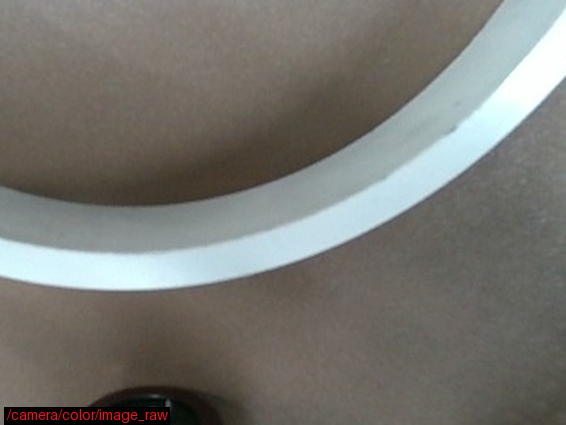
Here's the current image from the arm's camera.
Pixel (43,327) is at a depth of 13.2 cm.
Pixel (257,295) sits 13.6 cm from the camera.
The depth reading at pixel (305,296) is 13.8 cm.
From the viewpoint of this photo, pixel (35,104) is 11.9 cm away.
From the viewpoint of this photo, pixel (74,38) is 11.7 cm away.
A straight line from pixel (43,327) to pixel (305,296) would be 5.5 cm long.
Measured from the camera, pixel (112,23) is 11.8 cm away.
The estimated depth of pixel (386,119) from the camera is 12.9 cm.
